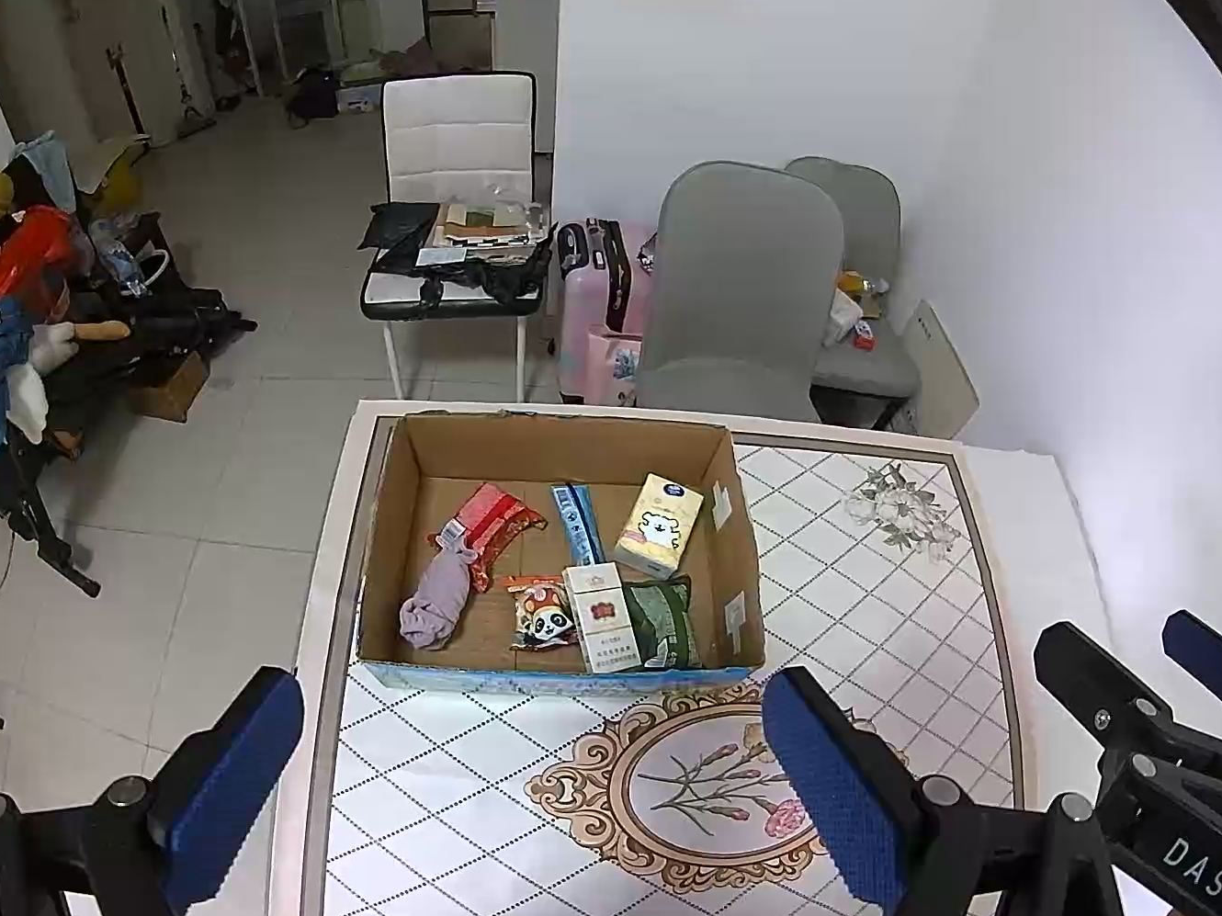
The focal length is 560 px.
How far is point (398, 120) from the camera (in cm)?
120.3
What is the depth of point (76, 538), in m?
1.385
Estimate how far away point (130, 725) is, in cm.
112.1
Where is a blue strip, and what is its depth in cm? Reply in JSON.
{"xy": [577, 520], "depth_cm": 59.0}
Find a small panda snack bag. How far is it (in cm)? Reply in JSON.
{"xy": [547, 616], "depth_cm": 50.7}
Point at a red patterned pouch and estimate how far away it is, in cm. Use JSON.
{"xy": [494, 520], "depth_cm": 57.4}
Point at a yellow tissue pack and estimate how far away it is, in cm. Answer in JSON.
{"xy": [660, 525], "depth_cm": 55.3}
